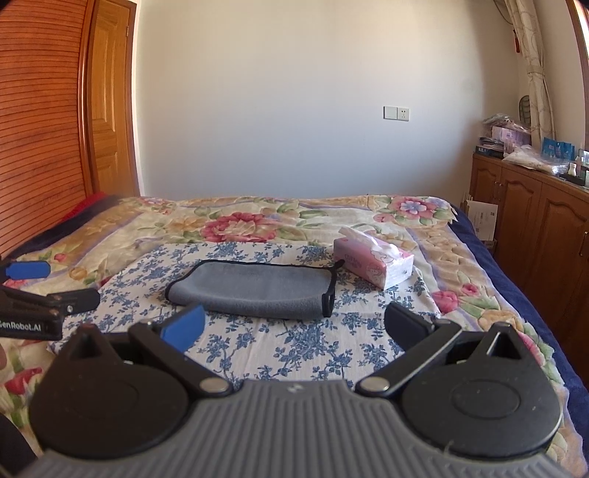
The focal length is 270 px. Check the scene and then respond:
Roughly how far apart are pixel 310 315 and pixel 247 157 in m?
1.61

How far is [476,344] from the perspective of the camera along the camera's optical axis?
73 millimetres

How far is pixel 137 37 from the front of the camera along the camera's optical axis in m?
1.46

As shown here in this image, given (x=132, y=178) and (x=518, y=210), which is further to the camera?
(x=132, y=178)

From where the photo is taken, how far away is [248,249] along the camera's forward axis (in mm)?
689

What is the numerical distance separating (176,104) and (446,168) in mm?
2001

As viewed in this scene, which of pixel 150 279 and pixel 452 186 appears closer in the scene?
pixel 150 279

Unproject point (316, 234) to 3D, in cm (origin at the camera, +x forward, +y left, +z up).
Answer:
(82.5, -6.0, 2.4)

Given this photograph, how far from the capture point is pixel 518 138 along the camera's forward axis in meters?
1.15

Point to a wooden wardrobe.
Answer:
(40, 129)

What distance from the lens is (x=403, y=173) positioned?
1.70 metres

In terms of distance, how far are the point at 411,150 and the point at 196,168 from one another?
1.54m

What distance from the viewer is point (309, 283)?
0.52 meters

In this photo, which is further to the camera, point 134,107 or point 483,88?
point 134,107

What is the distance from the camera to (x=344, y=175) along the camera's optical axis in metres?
1.77

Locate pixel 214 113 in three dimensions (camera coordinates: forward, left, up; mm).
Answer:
(1711, 581, 903)

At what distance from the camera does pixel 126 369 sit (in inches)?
2.16

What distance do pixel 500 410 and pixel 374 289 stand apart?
0.48 m
